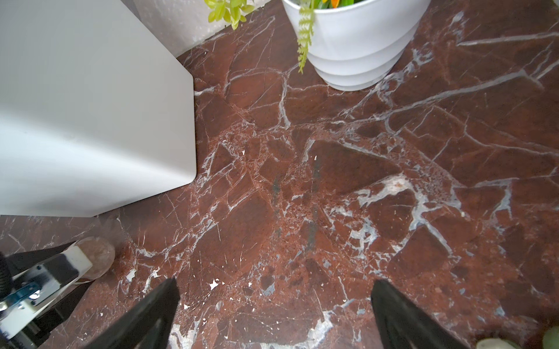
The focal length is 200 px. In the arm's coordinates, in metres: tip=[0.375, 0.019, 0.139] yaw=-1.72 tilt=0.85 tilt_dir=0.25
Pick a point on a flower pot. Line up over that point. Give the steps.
Flower pot: pixel (364, 33)
Where the gripper would land: (319, 262)
Offset right in the picture ≈ 0.063 m
Offset up in the picture ≈ 0.159 m
Picture right, in the arm's axes = (cos(yaw), sin(yaw)) = (cos(-1.72), sin(-1.72)) = (-0.149, -0.989)
Picture up, in the arm's axes = (-sin(yaw), cos(yaw)) = (0.989, -0.149)
Move = offset right × picture right + offset up × picture up = 0.063 × (-0.149, -0.989) + 0.159 × (0.989, -0.149) = (0.148, -0.086) m
Goal = tip + move = (0.375, 0.019) + (0.148, -0.086) = (0.523, -0.067) m
Length of the move = √(0.148² + (-0.086)²) = 0.171 m
Lined up to begin with (within 0.02 m)? 0.171 ≥ 0.02, so no
